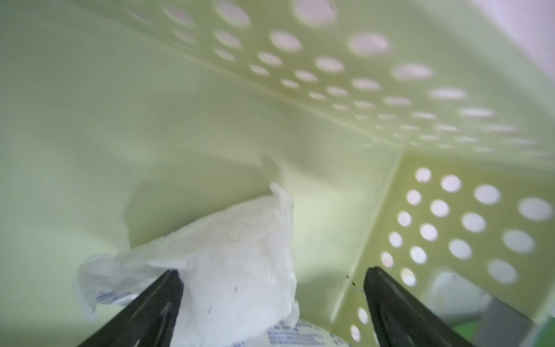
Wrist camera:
Query: Can you measure the point at x=289, y=91 to the point at x=90, y=218? In centimeters, please. Use a full sentence.
Result: The point at x=289, y=91 and the point at x=90, y=218 are 11.8 cm apart.
Query: what depth is the point at x=95, y=180 at
In centimeters, please. Use a full sentence.
Result: The image puts the point at x=95, y=180 at a depth of 9.4 cm.
Query: Work out how far the point at x=74, y=168 is from the camera's viewpoint. In centimeters, please. Use a full sentence.
Result: Relative to the camera, the point at x=74, y=168 sits at a depth of 9.1 cm.
Query: i need the depth for the point at x=386, y=306
In centimeters, please. Use a full sentence.
Result: The point at x=386, y=306 appears at a camera distance of 8.2 cm.
